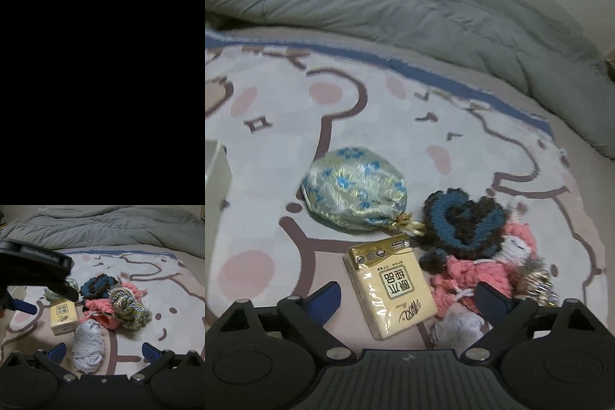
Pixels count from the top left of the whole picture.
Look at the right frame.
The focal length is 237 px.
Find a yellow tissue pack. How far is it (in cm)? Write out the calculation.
Pixel: (391, 284)
Opposite edges: (373, 242), (407, 327)
Span in pixels = √((407 − 373)² + (327 − 242)²) = 92 px
Real span ≈ 7.0 cm
Distance = focal length × real span ÷ span in pixels = 237 × 7.0 ÷ 92 = 18.0 cm
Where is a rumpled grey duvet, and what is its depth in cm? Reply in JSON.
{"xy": [472, 38], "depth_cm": 40.1}
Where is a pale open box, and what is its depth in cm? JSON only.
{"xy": [216, 189], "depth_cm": 13.9}
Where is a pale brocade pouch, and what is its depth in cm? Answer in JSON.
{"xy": [355, 189], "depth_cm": 18.7}
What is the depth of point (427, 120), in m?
0.292
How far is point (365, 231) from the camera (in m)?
0.207
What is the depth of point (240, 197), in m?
0.168
